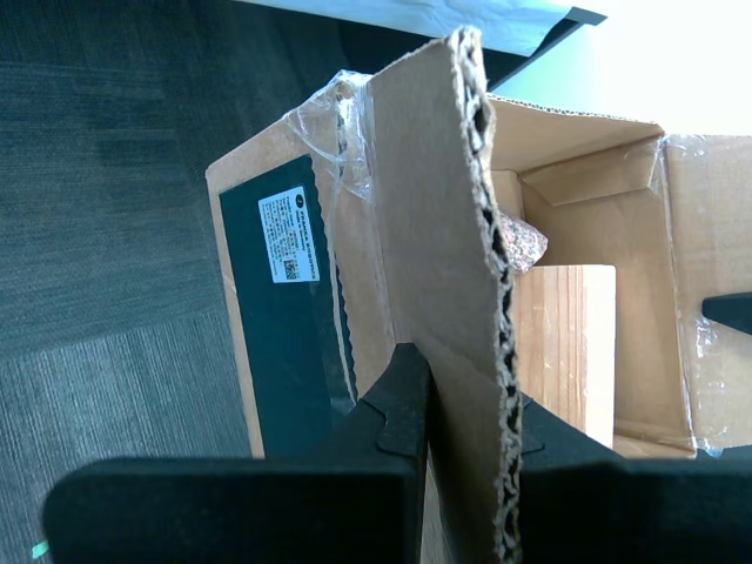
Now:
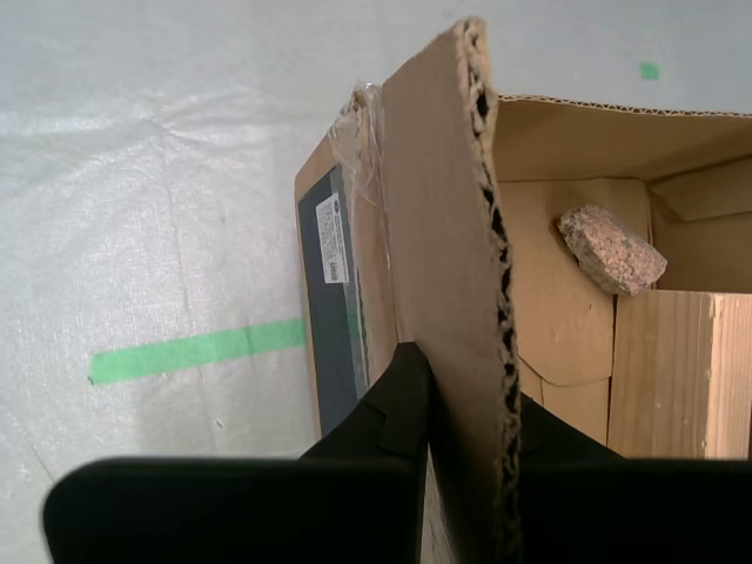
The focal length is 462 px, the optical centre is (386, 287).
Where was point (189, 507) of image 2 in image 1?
on the gripper
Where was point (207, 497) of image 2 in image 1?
on the gripper
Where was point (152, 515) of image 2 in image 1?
on the gripper
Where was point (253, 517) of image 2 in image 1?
on the gripper
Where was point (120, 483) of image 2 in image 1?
on the gripper
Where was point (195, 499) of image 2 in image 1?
on the gripper
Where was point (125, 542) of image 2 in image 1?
on the gripper
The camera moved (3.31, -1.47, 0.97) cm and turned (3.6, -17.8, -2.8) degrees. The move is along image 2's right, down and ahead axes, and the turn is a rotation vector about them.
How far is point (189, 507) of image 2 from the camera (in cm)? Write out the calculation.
In image 1: it moves with the camera, so can't triangulate
Depth: about 3.4 cm
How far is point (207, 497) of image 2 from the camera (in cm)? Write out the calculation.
In image 1: it moves with the camera, so can't triangulate
Depth: about 3.3 cm
